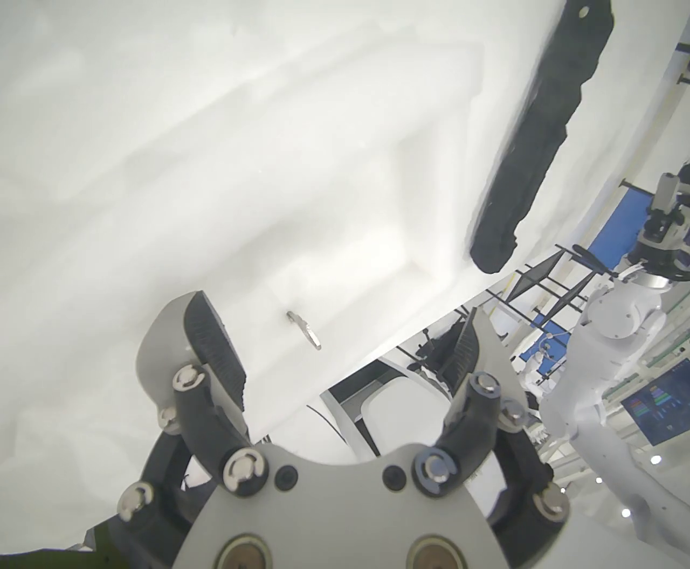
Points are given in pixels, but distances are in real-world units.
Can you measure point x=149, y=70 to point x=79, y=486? Straight line: 0.274 metres.
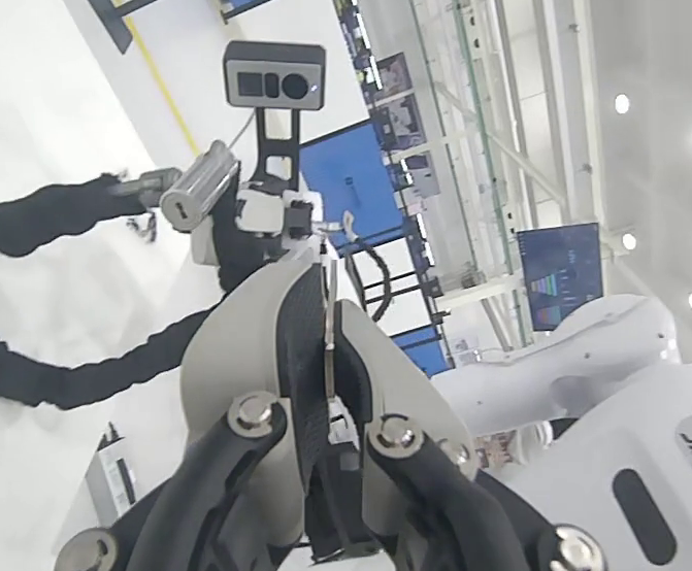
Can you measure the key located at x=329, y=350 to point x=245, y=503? Straight line: 0.047 metres.
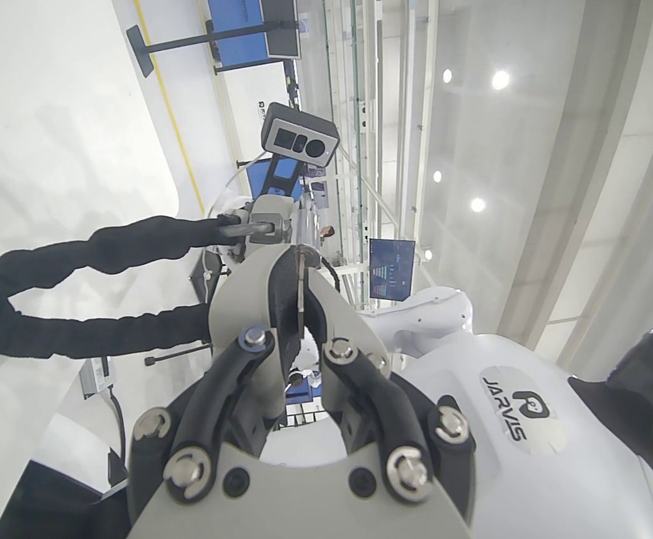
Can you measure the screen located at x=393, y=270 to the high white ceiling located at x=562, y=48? Straight line: 3.240 metres.
